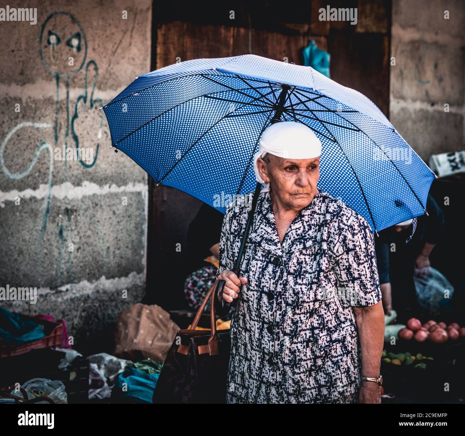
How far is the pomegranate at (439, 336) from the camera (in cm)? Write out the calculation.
Opposite edges: (429, 336), (448, 336)
True size ≈ 16.9 cm
Size in the image = 448 - 429 = 19 px
Focal length ≈ 540 px
Distance from the camera = focal length * true size / size in the image = 540 * 16.9 / 19 = 480.3 cm
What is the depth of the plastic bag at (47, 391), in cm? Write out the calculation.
Opposite edges: (22, 387), (66, 392)
True size ≈ 28.1 cm
Size in the image = sqrt((66 - 22)^2 + (392 - 387)^2) = 44 px
Distance from the camera = focal length * true size / size in the image = 540 * 28.1 / 44 = 344.9 cm
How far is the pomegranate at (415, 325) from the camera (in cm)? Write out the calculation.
Opposite edges: (406, 325), (421, 325)
True size ≈ 14.6 cm
Size in the image = 421 - 406 = 15 px
Distance from the camera = focal length * true size / size in the image = 540 * 14.6 / 15 = 525.6 cm
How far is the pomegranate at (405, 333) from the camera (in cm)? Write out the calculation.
Opposite edges: (398, 333), (413, 333)
True size ≈ 14.6 cm
Size in the image = 413 - 398 = 15 px
Distance from the camera = focal length * true size / size in the image = 540 * 14.6 / 15 = 525.6 cm
